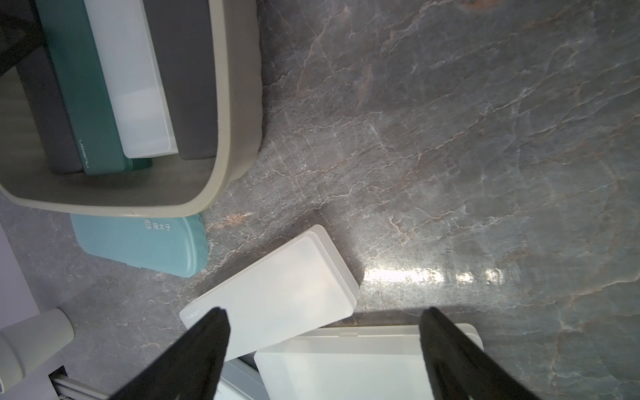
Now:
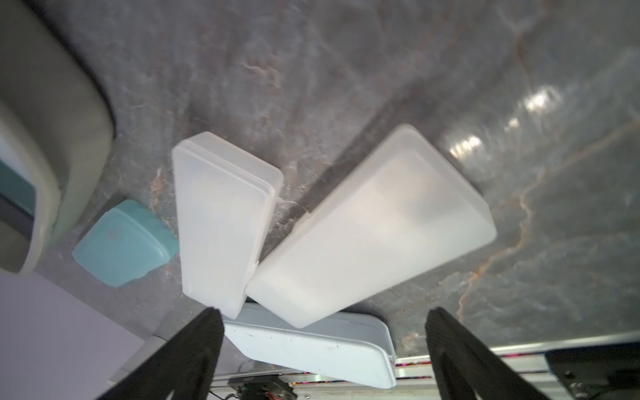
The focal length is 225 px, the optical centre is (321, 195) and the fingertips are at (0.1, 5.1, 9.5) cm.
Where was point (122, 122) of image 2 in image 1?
[254, 170]
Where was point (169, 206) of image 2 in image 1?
[229, 238]
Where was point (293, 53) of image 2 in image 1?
[428, 239]
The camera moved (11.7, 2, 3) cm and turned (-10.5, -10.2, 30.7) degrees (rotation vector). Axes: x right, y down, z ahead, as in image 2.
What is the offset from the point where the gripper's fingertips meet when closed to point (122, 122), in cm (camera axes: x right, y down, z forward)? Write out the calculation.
Match in image 1: (254, 170)
Lens distortion: small
Without the rotation = (254, 170) rotated by (10.5, 10.2, -30.7) degrees = (279, 158)
Parallax in x = 279 - 122 = 157 px
Pixels from centre = 279 - 321 = -42 px
Depth = (focal length * move right - pixels from centre * move ahead) / parallax = (225 * 11.7 - (-42) * 3) / 157 = (2632.5 - (-126)) / 157 = 2758.5 / 157 = 17.6 cm
Right of the camera: about -15.6 cm
Down from the camera: about -5.3 cm
Offset = (right, down, depth) - fingertips = (-15.6, -5.3, 17.6) - (0.1, 5.1, 9.5) = (-15.7, -10.4, 8.1) cm
If I closed now, would that point be between the fingertips? no
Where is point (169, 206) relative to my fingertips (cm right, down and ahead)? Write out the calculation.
Match in image 1: (229, 238)
Lens distortion: small
Without the rotation = (229, 238) rotated by (10.5, 10.2, -30.7) degrees = (295, 225)
Parallax in x = 295 - 169 = 126 px
Pixels from centre = 295 - 321 = -26 px
Depth = (focal length * move right - pixels from centre * move ahead) / parallax = (225 * 11.7 - (-26) * 3) / 126 = (2632.5 - (-78)) / 126 = 2710.5 / 126 = 21.5 cm
Right of the camera = (x - centre x) * depth / focal length = (169 - 321) * 21.5 / 225 = -14.5 cm
Down from the camera = (y - centre y) * depth / focal length = (206 - 195) * 21.5 / 225 = 1.1 cm
Offset = (right, down, depth) - fingertips = (-14.5, 1.1, 21.5) - (0.1, 5.1, 9.5) = (-14.6, -4.0, 12.0) cm
If I closed now, would that point be between the fingertips? no
